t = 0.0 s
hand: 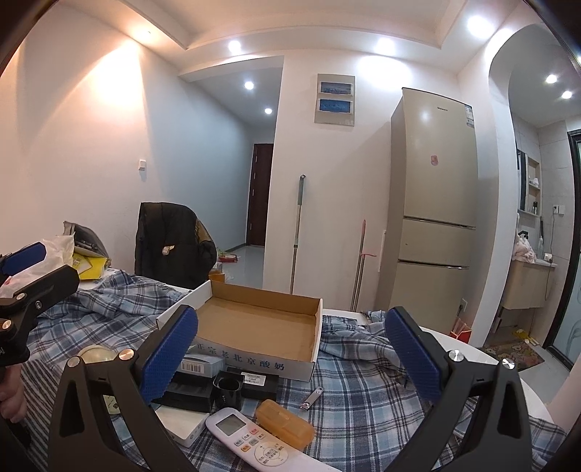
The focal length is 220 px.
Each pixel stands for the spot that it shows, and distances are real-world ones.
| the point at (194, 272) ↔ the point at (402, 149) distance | 5 ft |
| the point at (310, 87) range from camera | 5 ft |
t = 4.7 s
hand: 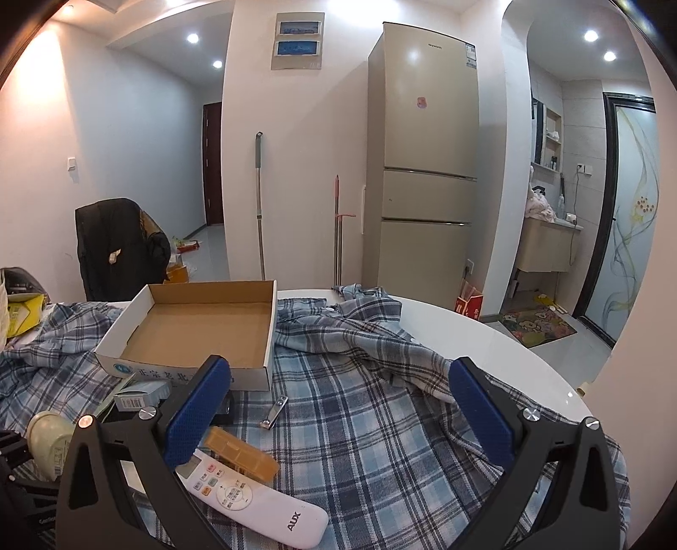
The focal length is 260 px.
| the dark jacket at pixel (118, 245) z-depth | 4 ft |
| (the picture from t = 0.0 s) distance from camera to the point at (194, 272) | 5 ft |
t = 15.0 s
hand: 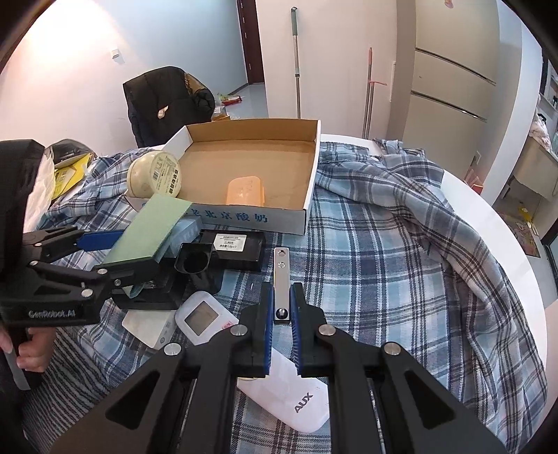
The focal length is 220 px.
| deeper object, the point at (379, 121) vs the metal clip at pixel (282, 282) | the point at (379, 121) |
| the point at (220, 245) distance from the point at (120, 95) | 7 ft |
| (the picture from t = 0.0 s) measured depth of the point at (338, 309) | 6 ft |
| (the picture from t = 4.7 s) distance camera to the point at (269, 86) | 4 ft |
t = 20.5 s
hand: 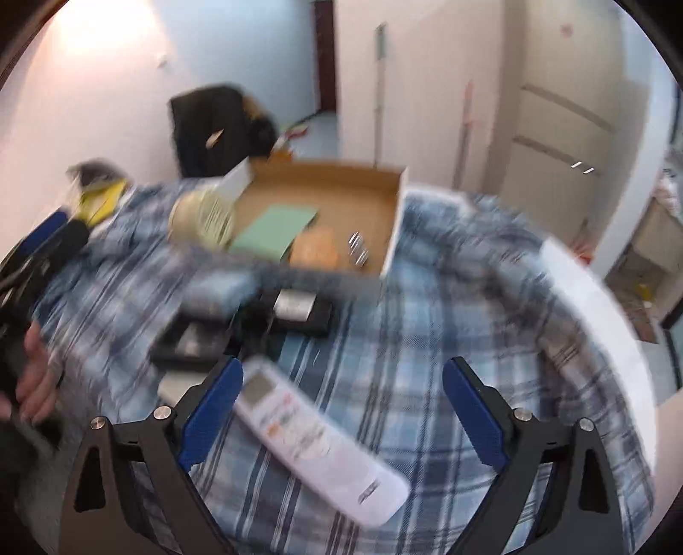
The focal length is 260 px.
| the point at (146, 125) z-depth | 4 ft |
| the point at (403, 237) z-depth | 1 ft |
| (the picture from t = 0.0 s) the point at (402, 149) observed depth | 4 ft |
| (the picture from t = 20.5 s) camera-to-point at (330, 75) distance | 10 ft |
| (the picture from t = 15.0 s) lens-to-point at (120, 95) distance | 4 ft |
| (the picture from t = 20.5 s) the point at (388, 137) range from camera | 5 ft |
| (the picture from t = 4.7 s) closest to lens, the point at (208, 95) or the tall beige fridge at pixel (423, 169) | the tall beige fridge at pixel (423, 169) |
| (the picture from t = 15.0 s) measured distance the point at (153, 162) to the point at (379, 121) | 5 ft |
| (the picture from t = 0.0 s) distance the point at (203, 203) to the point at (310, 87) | 7 ft |
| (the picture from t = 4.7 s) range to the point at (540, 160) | 5 ft |
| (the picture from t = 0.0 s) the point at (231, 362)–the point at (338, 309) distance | 5 ft |
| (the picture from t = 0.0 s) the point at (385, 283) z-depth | 5 ft |
